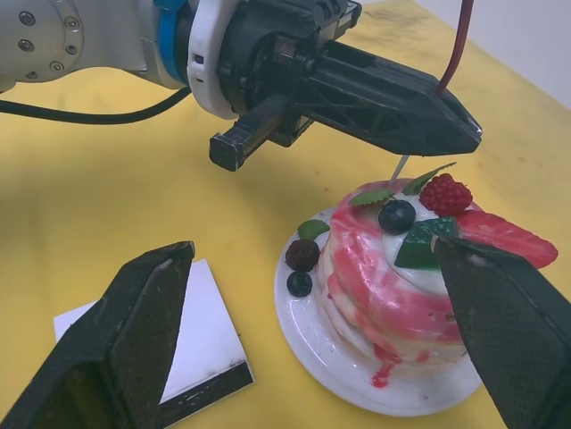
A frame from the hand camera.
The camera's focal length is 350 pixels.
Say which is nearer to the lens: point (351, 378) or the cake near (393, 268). the cake near (393, 268)
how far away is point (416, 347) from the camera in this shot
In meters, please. about 0.14 m
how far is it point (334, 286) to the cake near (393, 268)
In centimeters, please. about 3 cm
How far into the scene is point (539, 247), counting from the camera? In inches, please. about 5 in
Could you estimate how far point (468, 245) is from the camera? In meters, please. about 0.09 m
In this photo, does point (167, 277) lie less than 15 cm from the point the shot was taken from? yes
